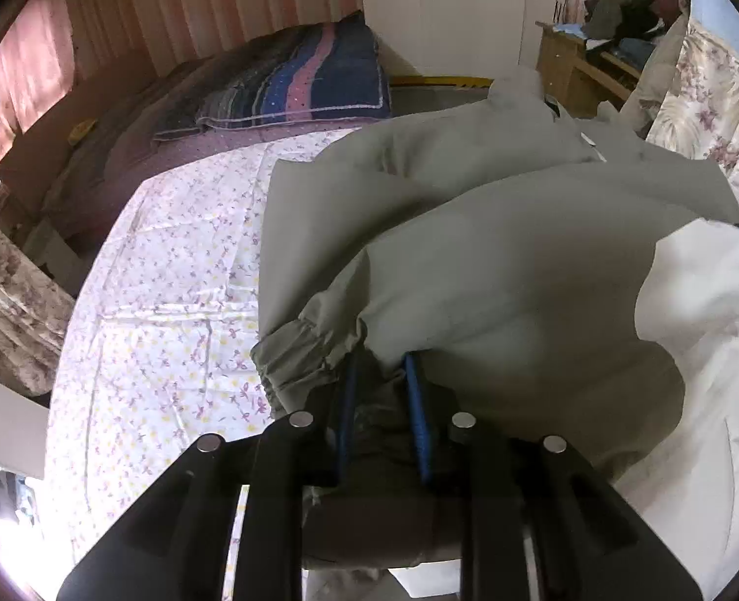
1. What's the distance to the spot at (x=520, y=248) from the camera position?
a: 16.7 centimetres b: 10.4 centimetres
b
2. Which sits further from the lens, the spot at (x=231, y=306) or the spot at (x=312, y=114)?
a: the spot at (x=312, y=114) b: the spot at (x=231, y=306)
a
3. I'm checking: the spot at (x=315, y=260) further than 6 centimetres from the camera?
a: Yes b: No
a
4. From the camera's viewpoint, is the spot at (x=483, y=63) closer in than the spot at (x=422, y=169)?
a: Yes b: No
b
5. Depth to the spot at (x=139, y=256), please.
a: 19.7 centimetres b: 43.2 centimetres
a
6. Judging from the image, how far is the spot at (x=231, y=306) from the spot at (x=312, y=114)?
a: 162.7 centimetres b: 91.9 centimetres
b
